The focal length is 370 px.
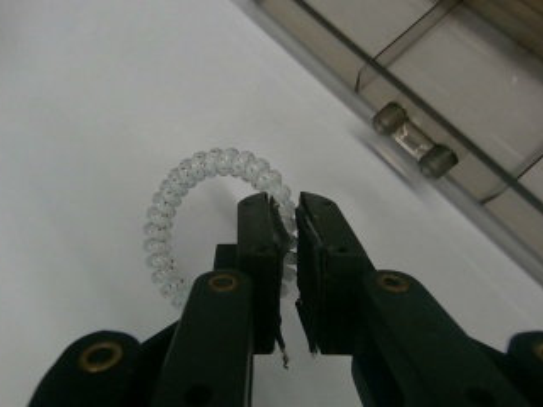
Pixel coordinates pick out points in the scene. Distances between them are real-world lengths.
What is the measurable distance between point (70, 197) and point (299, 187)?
0.112 metres

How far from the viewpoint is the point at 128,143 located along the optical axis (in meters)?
0.181

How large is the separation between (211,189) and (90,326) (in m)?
0.082

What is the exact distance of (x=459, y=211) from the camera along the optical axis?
0.157 meters

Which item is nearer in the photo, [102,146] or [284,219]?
[284,219]

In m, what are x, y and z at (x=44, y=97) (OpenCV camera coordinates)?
(-0.123, -0.058, 0.192)

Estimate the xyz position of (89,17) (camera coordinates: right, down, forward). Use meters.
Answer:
(-0.103, -0.105, 0.202)

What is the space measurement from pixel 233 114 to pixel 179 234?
64 mm

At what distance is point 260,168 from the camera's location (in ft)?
0.373

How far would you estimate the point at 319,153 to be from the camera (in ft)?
0.557

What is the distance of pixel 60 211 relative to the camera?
175 mm

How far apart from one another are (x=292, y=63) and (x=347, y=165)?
0.193 feet

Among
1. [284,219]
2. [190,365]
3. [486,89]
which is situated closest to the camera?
[190,365]

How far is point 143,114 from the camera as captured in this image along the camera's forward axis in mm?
184

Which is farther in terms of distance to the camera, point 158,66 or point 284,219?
point 158,66

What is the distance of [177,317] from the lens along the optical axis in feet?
0.519

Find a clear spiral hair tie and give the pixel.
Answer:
[185, 204]

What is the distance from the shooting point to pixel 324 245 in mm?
83

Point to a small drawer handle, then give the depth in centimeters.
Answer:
(413, 139), 15.1 centimeters
